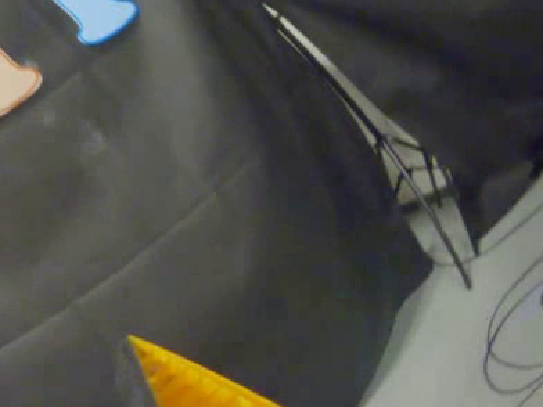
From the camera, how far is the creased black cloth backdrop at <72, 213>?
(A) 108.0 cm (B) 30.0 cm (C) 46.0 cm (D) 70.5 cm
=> (D) 70.5 cm
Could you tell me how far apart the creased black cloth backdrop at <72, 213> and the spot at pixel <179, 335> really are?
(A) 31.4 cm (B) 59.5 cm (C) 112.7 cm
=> (A) 31.4 cm
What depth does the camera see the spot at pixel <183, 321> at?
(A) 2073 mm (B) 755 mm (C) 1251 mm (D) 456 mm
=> (B) 755 mm
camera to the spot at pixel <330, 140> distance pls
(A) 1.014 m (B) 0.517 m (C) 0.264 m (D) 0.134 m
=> (A) 1.014 m
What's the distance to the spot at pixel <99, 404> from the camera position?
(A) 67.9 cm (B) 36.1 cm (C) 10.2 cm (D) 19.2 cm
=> (A) 67.9 cm
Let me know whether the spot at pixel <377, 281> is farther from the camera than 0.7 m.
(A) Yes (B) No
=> (A) Yes
